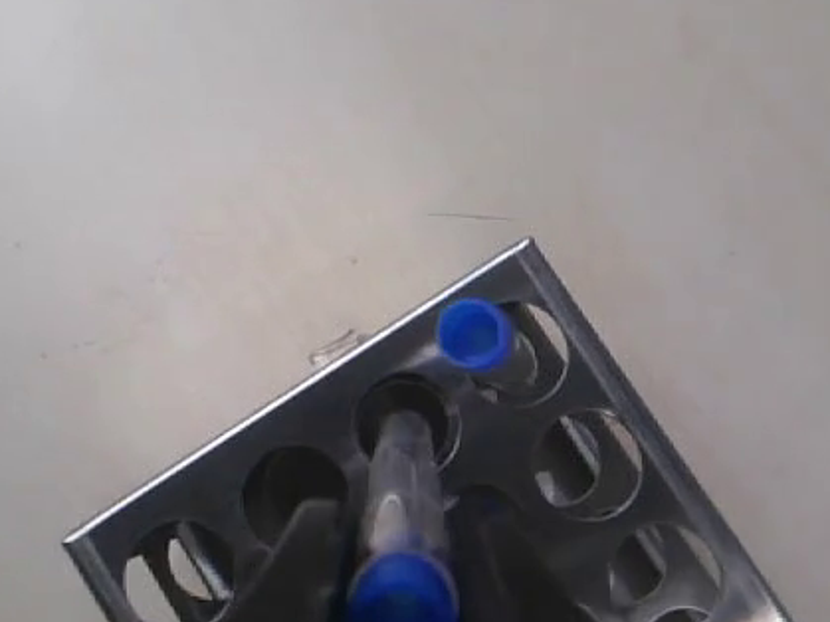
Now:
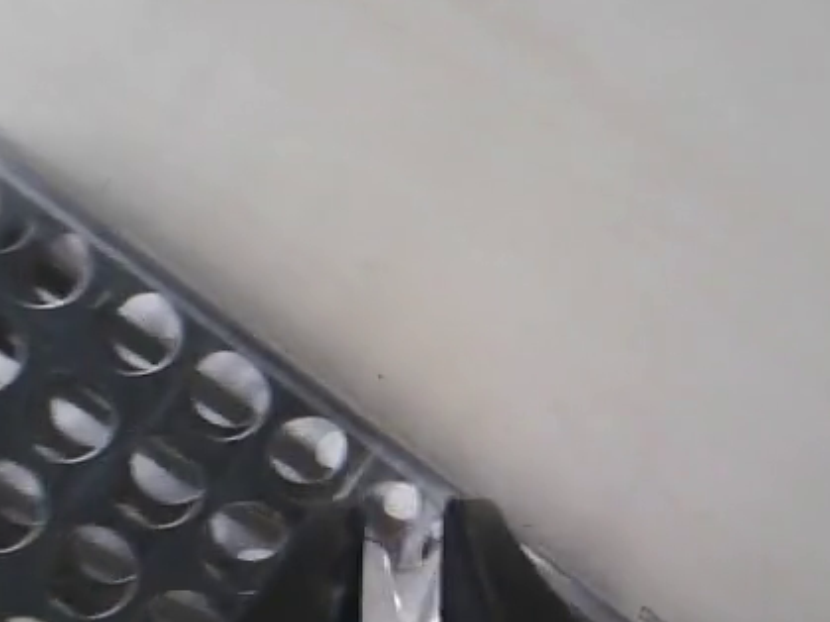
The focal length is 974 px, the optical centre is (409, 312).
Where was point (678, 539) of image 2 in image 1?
out of view
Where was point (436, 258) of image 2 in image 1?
out of view
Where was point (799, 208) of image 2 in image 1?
out of view
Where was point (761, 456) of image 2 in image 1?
out of view
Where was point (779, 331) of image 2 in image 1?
out of view
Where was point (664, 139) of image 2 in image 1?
out of view
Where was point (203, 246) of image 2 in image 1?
hidden
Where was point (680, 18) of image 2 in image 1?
out of view
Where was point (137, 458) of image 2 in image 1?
out of view
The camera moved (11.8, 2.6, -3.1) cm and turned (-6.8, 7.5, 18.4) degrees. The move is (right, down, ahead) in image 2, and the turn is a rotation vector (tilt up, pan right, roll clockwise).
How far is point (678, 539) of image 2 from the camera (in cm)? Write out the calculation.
Match in image 1: out of view, so can't triangulate
Estimated depth ≈ 33.1 cm
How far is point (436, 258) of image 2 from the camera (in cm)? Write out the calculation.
Match in image 1: out of view, so can't triangulate
Estimated depth ≈ 32.8 cm
